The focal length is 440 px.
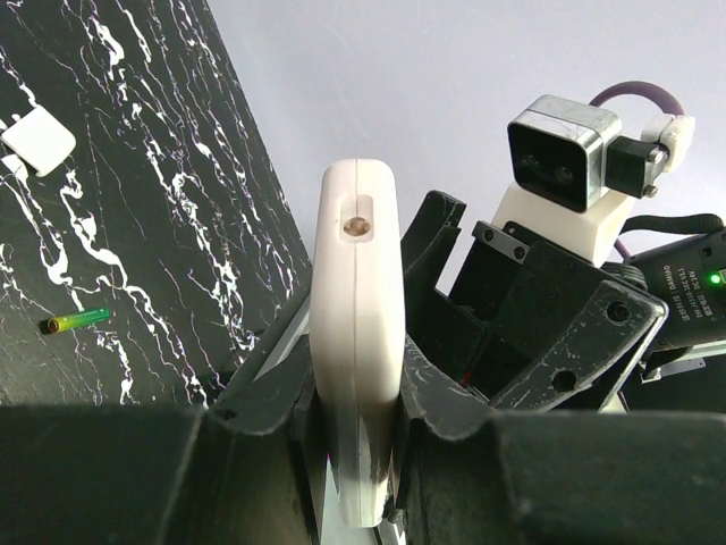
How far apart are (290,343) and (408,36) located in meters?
0.488

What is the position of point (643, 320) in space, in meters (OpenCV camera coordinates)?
(0.101, 0.016, 0.159)

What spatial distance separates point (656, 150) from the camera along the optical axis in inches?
6.99

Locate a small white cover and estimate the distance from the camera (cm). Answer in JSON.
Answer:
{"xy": [39, 137], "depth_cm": 31.9}

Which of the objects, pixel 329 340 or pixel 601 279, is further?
pixel 601 279

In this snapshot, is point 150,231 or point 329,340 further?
point 150,231

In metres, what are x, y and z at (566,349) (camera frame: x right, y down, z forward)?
(0.078, 0.028, 0.170)

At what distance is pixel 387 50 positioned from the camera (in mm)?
676

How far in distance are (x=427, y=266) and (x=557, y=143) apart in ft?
0.270

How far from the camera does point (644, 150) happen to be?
0.176 metres

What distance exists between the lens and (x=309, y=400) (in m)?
0.084

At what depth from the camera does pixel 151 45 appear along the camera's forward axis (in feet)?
1.577

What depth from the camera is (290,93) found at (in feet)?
2.369

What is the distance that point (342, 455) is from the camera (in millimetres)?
99

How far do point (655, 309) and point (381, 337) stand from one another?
0.132m

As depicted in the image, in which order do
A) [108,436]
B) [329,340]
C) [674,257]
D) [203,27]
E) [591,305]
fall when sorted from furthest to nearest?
1. [203,27]
2. [674,257]
3. [591,305]
4. [329,340]
5. [108,436]

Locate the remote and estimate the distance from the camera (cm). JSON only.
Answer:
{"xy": [359, 284], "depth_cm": 7.7}

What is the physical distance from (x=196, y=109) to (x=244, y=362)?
311 millimetres

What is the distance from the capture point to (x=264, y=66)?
0.710m
